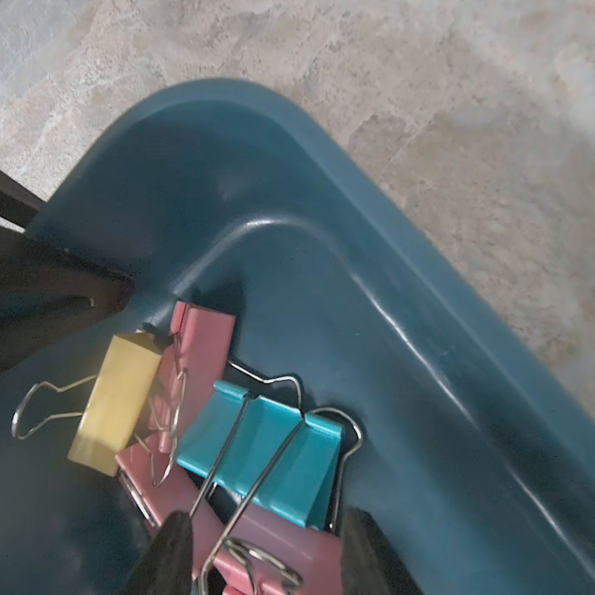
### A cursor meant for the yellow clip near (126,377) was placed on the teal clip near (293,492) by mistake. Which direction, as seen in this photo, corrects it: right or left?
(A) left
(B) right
(A) left

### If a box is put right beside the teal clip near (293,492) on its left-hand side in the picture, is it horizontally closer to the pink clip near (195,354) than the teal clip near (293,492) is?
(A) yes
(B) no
(A) yes

